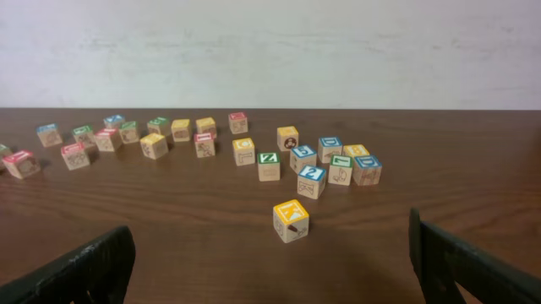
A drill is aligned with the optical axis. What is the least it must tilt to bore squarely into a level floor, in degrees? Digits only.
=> 58
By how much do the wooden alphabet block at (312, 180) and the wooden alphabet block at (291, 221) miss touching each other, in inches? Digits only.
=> 1.9
